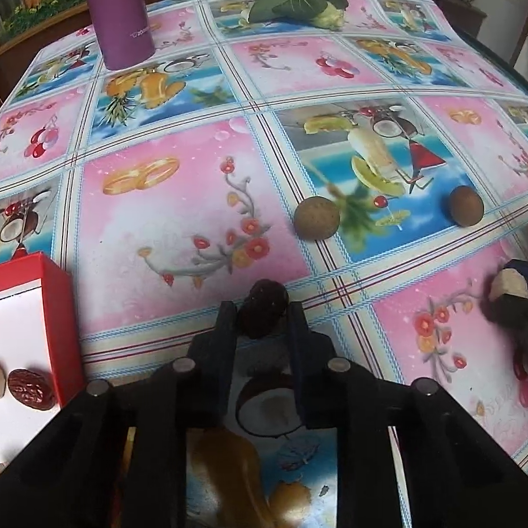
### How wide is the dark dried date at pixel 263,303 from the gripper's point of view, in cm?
1.7

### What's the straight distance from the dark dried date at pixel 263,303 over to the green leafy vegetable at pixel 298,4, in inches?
14.5

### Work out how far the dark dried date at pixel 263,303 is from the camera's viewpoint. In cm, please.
11.7

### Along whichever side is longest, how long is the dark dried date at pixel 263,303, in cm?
2.7

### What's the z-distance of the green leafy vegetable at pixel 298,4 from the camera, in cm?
28.5

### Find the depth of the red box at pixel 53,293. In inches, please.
4.2

